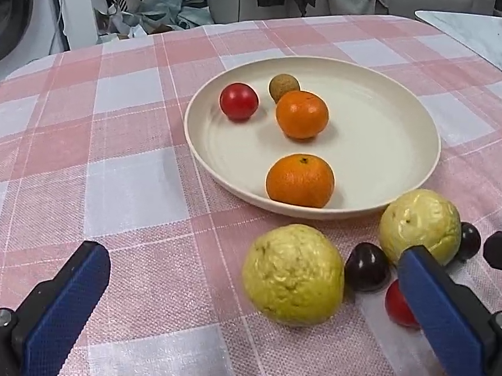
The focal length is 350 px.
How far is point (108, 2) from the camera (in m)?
1.511
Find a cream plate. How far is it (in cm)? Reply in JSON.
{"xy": [379, 143], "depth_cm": 26.8}
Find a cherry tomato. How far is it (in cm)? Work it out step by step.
Location: (238, 100)
Edge pixels: (225, 88), (252, 115)
Size in pixels = √((252 - 225)² + (115 - 88)²) = 38 px
Real size ≈ 3.1 cm
Depth = focal length · real size / size in pixels = 350 · 3.1 / 38 = 28.6 cm
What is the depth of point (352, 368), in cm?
13.9
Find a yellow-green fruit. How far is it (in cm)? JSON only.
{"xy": [291, 267], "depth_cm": 13.9}
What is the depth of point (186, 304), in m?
0.169
